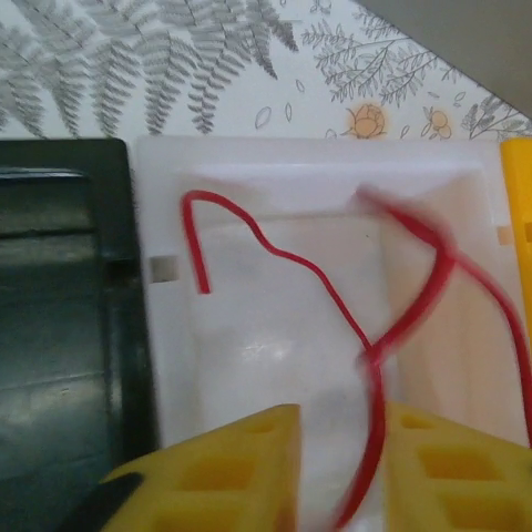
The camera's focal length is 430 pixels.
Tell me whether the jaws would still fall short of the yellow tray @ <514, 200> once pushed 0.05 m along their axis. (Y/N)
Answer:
Y.
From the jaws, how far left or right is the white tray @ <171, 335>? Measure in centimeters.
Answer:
4 cm left.
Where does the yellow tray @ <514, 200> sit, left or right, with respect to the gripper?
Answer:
Right.
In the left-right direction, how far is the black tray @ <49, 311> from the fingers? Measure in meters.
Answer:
0.07 m left.
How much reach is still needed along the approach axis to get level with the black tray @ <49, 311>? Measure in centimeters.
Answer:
2 cm.
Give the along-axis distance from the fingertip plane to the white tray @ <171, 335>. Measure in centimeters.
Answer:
2 cm.
